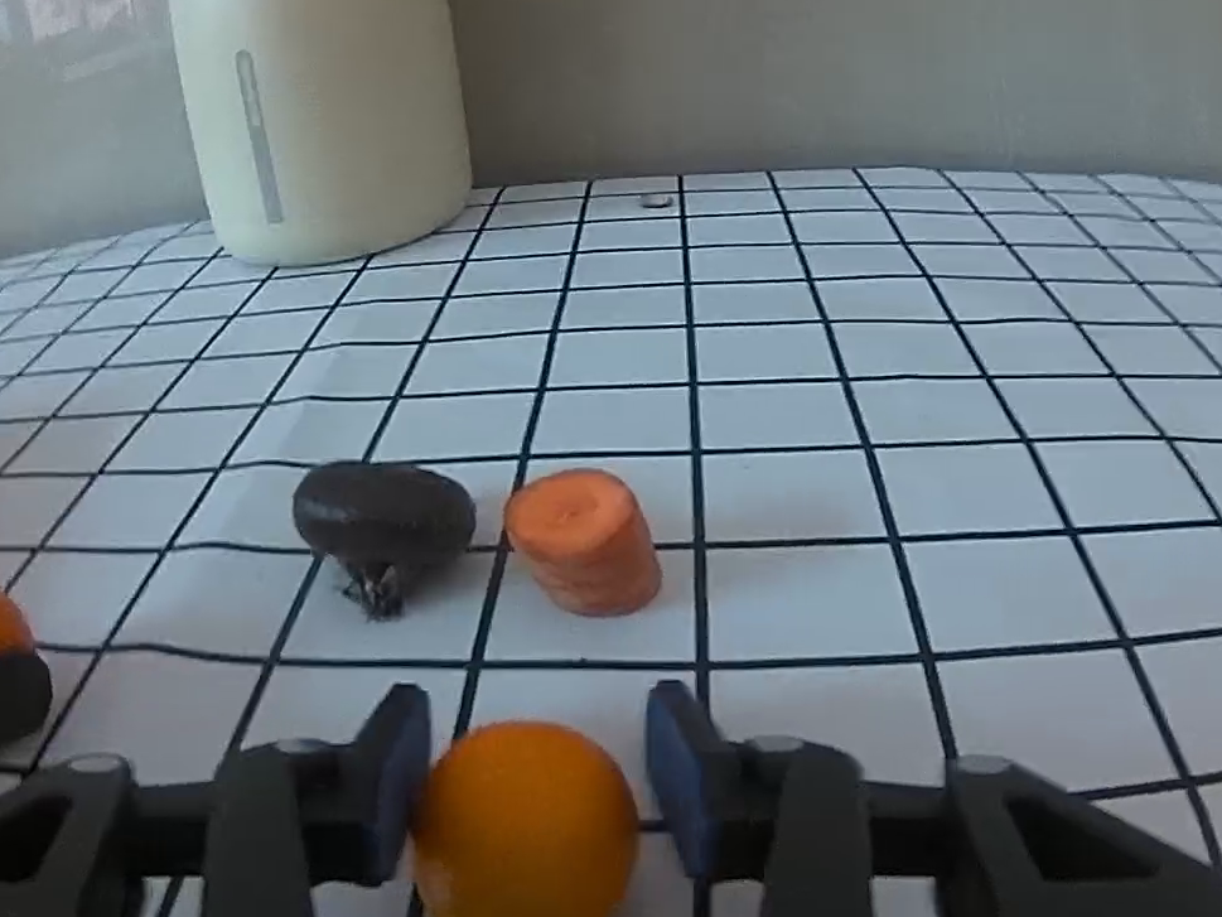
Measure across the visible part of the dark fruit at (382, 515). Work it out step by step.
Actual size ≈ 2.9 cm
Edge pixels: (334, 560), (430, 471)
Size in the image = √((430 − 334)² + (560 − 471)²) = 131 px
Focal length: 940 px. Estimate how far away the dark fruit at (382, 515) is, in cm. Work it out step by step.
Depth = focal length × actual size ÷ size in the image = 940 × 2.9 ÷ 131 = 20.8 cm
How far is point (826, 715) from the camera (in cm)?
17.0
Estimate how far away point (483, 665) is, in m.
0.19
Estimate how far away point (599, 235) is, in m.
0.40
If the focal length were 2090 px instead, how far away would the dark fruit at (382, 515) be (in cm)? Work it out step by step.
Depth = focal length × actual size ÷ size in the image = 2090 × 2.9 ÷ 131 = 46.3 cm
